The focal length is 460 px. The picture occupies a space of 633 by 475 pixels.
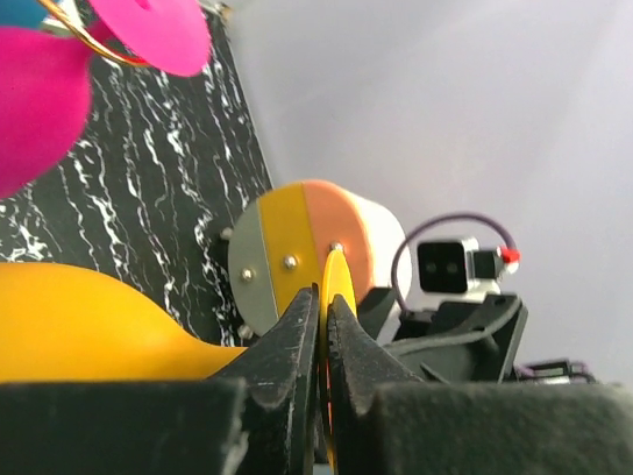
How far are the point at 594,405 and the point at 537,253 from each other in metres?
0.789

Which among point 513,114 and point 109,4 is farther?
point 513,114

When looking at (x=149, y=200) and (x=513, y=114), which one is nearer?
(x=149, y=200)

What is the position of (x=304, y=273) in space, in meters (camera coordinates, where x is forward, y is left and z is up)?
(0.630, 0.016, -0.049)

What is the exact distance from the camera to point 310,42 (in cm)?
90.6

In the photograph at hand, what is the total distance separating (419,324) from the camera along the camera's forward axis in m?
0.321

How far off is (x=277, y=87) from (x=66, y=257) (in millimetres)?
586

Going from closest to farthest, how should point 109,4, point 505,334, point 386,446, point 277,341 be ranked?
point 386,446
point 277,341
point 109,4
point 505,334

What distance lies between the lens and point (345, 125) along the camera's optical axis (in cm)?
88.4

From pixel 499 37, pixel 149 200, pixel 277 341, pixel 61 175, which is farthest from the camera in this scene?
pixel 499 37

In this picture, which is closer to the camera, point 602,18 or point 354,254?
point 354,254

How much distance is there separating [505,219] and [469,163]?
11.3 centimetres

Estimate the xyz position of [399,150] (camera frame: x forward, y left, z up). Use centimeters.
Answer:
(83.8, -15.4, 16.0)

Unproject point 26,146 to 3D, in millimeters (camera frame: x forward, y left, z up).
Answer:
(238, 151, 47)

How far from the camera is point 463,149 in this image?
2.568ft

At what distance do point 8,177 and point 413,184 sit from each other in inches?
26.71

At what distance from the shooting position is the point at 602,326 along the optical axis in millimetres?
709

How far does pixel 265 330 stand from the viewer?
655 millimetres

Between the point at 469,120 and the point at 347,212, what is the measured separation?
12.70 inches

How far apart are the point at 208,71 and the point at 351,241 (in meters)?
0.462

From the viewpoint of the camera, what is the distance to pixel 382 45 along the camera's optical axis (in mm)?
835

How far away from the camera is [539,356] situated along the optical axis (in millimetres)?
752

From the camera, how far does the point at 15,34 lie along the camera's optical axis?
0.739ft
